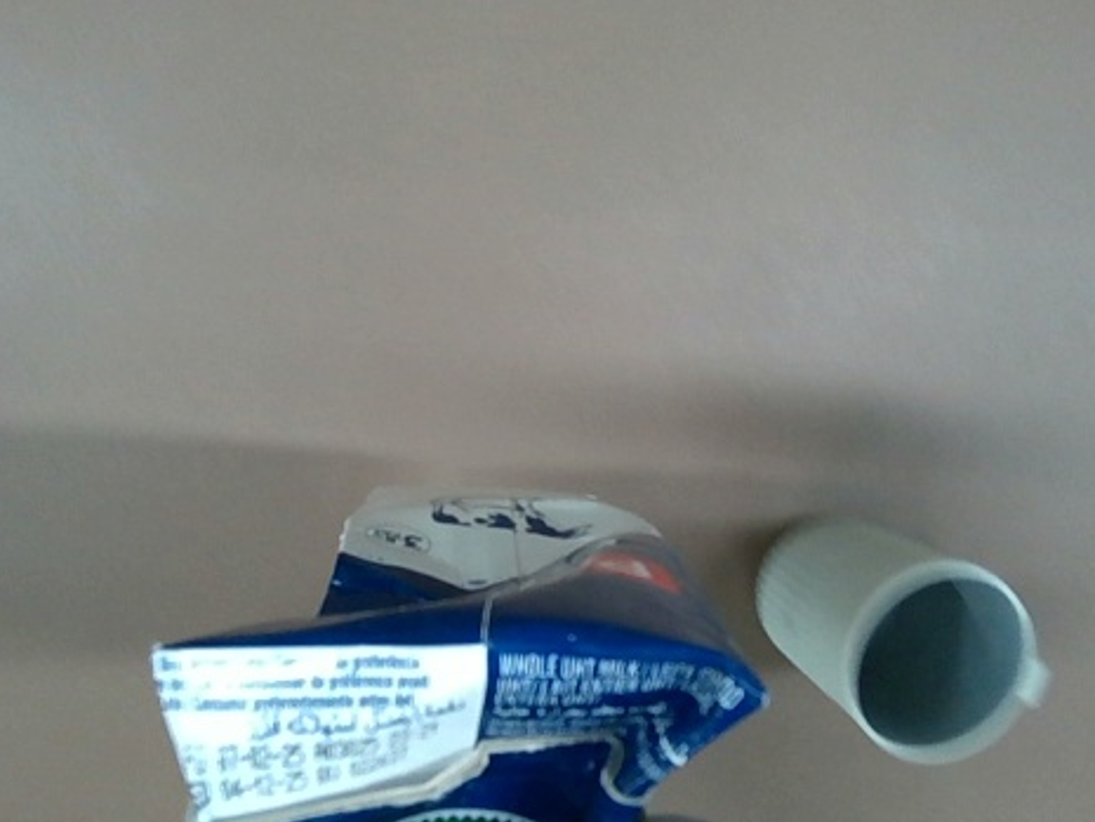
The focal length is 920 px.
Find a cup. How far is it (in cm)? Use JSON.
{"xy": [943, 691], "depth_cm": 39.6}
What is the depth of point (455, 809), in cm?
11.0
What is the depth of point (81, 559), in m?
0.390
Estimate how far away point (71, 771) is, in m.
0.408
